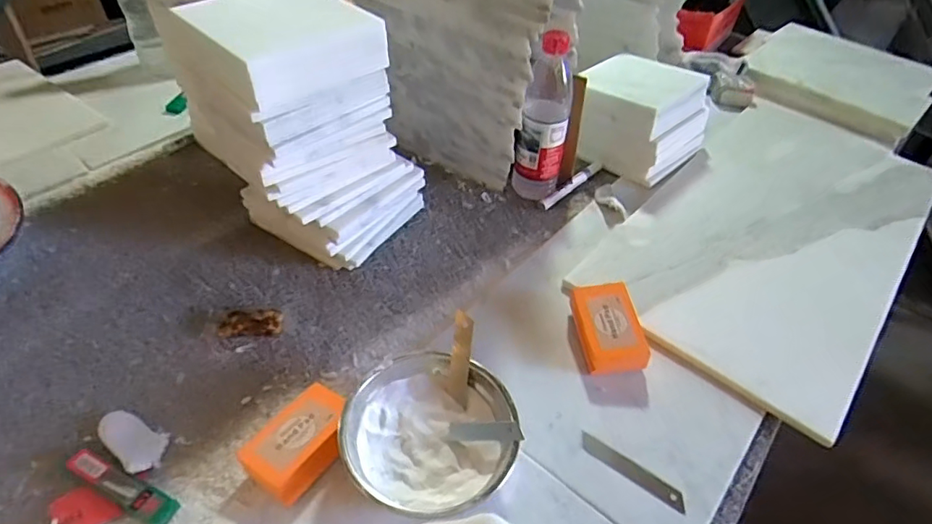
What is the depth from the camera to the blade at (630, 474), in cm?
49.8
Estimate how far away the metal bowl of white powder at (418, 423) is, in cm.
48.8
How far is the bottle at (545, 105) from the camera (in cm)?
73.6
